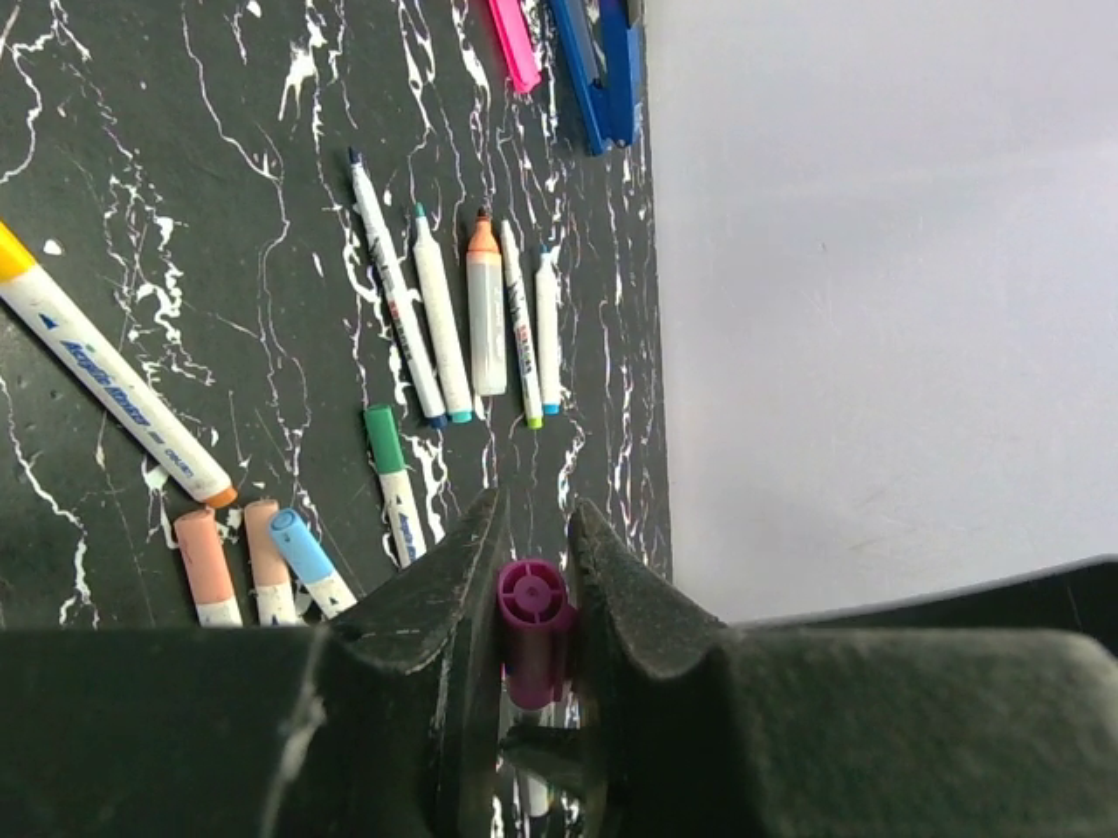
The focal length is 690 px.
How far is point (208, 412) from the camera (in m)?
0.237
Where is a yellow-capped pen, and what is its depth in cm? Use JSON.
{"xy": [32, 295], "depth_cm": 17.9}
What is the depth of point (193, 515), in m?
0.226
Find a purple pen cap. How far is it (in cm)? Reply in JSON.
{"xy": [537, 615], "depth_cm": 11.1}
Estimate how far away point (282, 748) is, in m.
0.031
